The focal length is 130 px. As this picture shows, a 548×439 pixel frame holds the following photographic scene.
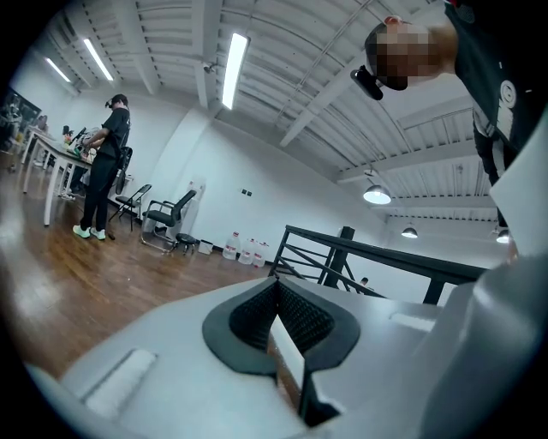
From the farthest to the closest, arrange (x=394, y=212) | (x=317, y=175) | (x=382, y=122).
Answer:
(x=394, y=212) → (x=317, y=175) → (x=382, y=122)

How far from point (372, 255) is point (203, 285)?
1507 millimetres

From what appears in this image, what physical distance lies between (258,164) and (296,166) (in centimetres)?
87.2

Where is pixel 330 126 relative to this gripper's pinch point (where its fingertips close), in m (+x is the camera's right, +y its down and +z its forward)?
(0.876, -1.552, 1.662)

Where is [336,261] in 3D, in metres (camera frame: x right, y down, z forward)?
(0.896, 0.643, 1.780)

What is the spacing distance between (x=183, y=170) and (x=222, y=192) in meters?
0.83

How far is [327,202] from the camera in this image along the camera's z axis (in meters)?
3.12

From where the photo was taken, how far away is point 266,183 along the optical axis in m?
2.60

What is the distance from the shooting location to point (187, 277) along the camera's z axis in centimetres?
117.1

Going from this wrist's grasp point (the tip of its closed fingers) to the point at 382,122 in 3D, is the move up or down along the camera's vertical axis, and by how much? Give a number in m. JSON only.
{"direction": "up", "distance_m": 1.503}

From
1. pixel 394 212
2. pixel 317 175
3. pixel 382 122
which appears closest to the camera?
pixel 382 122

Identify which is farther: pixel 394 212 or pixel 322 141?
pixel 394 212

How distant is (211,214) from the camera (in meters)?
2.30

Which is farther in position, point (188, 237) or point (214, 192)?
point (214, 192)

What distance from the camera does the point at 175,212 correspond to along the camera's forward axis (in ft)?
4.77

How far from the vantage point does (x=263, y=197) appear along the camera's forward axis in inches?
102.48

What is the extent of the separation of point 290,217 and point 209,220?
166.7 centimetres

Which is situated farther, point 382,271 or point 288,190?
point 382,271

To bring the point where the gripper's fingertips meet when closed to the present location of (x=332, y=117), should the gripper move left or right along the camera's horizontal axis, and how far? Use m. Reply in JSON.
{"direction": "right", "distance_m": 0.919}

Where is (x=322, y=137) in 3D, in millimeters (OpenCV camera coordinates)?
(936, -1624, 2290)

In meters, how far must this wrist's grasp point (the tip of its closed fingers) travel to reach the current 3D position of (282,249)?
1.38

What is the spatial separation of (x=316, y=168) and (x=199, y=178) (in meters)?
2.53

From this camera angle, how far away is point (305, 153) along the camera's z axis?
9.249ft

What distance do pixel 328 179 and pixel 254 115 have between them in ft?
7.42

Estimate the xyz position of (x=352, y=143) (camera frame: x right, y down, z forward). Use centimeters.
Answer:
(147.1, -143.5, 208.6)

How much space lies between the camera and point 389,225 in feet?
12.97

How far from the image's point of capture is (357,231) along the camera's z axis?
11.768 feet
